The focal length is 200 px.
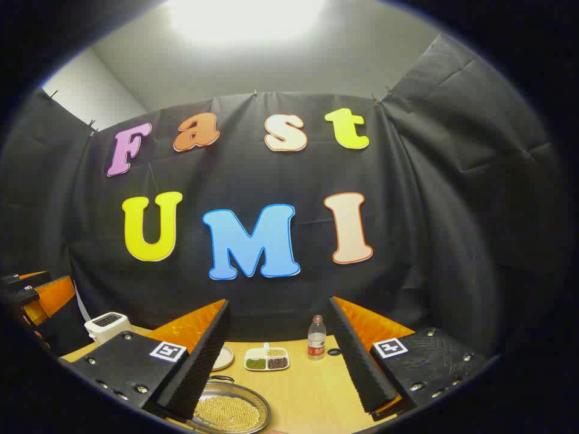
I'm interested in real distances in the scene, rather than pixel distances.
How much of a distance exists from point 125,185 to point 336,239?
3.240 feet

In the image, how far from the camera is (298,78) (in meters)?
1.448

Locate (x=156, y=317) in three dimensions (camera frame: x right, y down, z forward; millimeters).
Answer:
(-581, 510, 593)

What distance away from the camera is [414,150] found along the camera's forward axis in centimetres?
74.3

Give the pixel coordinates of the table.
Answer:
(310, 386)

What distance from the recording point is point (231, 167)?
74.3 centimetres

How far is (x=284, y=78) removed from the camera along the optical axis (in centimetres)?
146.8

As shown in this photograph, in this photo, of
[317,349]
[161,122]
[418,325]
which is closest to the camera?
[317,349]

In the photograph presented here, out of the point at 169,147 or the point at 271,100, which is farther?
the point at 271,100

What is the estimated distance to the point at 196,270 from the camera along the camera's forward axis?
2.174 feet

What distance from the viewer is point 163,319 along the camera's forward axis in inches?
23.54

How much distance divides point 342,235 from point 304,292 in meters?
0.289

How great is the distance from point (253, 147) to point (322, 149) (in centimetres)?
30.5

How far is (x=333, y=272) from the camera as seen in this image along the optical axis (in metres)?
0.717

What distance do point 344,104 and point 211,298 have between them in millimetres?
1269

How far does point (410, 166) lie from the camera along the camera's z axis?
758mm

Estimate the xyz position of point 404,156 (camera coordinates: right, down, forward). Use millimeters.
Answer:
(564, -332, 775)

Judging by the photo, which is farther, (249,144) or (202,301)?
(249,144)
